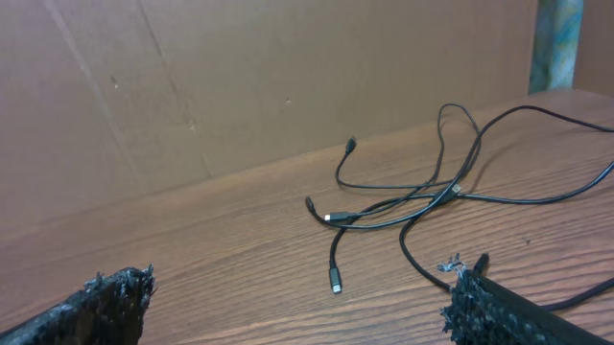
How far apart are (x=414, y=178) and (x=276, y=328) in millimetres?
287

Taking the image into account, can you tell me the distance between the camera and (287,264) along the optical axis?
0.36 metres

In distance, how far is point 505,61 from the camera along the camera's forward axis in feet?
1.94

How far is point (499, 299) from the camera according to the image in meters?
0.07

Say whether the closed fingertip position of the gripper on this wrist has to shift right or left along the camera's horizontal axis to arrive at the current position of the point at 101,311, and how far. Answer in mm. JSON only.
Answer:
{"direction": "left", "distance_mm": 48}

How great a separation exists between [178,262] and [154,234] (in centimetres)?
10.9

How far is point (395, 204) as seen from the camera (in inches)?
16.16

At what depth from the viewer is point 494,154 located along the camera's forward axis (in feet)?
1.51

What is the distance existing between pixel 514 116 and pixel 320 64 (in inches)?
14.20

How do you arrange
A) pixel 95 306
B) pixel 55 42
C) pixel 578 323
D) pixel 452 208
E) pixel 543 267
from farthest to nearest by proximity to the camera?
pixel 55 42 > pixel 452 208 > pixel 543 267 > pixel 578 323 > pixel 95 306

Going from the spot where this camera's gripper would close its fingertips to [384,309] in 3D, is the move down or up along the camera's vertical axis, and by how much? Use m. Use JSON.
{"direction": "down", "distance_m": 0.092}

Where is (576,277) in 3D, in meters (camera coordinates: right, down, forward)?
(0.233, 0.091, 0.264)

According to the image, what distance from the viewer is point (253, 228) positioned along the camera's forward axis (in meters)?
0.45

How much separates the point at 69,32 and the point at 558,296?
0.74 m

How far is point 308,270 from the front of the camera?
1.146 ft

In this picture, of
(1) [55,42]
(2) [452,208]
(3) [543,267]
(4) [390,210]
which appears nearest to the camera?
(3) [543,267]

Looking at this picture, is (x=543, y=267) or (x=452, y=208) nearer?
(x=543, y=267)

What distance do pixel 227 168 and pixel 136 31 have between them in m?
0.29

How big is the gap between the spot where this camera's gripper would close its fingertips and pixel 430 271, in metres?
0.26

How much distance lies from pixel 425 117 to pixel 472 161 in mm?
191

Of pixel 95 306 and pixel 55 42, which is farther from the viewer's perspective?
pixel 55 42

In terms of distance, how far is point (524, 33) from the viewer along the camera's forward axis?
0.57 metres

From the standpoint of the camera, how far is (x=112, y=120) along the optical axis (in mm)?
584

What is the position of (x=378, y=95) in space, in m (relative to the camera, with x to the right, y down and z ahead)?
(0.142, -0.146, 0.599)

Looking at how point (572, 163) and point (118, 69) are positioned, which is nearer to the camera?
point (572, 163)

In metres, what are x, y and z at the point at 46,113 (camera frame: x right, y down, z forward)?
(-0.476, -0.106, 0.569)

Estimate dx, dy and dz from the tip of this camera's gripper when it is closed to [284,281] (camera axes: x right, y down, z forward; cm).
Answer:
(-2.2, 8.7, 24.9)
